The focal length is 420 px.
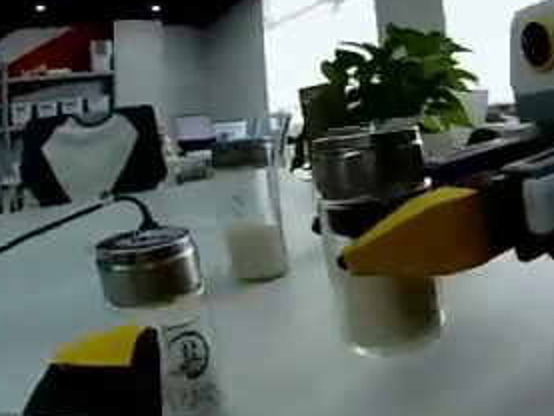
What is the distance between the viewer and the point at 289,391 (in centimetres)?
20.1

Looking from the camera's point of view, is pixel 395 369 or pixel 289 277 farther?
pixel 289 277

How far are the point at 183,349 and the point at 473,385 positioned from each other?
132 millimetres

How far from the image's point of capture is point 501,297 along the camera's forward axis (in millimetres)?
255

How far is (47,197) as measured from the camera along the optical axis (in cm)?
112.5

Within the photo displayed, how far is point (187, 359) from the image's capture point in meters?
0.163

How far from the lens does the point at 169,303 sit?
16.1 cm

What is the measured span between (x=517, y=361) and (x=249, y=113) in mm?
4801

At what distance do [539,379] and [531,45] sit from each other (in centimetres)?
16.5

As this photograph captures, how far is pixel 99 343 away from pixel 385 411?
12.7 cm

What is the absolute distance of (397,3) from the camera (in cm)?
273.9

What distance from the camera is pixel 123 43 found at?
15.966ft

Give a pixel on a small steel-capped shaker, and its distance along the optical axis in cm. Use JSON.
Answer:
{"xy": [171, 331], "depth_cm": 16.1}

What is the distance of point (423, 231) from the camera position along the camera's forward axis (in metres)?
0.128

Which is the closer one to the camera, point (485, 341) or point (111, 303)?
point (111, 303)

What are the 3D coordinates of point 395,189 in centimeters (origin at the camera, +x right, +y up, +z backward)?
(4.3, 0.7, -15.1)

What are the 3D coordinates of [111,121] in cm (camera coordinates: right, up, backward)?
(-53.0, 24.9, -122.9)

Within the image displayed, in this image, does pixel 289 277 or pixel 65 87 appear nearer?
pixel 289 277
